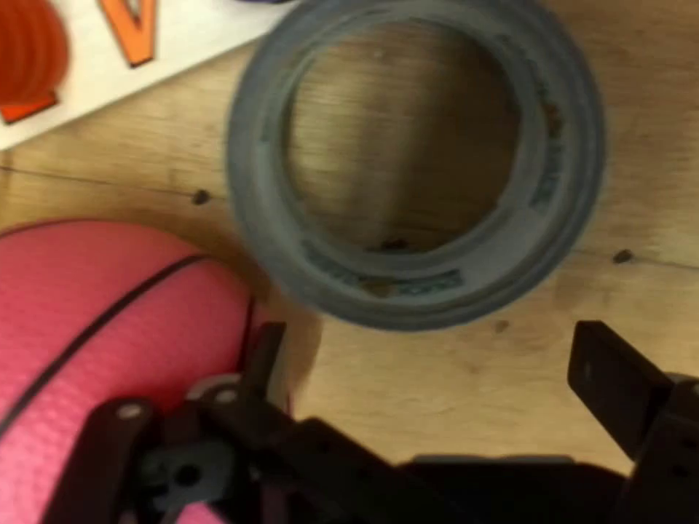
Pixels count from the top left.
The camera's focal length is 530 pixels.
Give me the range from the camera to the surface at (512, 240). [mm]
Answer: Roughly 156 mm.
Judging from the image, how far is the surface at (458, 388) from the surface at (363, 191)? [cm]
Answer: Roughly 8.6 cm.
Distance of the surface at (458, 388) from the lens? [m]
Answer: Roughly 0.208 m.
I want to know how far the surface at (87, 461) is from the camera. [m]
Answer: Roughly 0.090 m.
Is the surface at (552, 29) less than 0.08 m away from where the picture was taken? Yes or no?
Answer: No.
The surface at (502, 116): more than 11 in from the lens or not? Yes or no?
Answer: No.
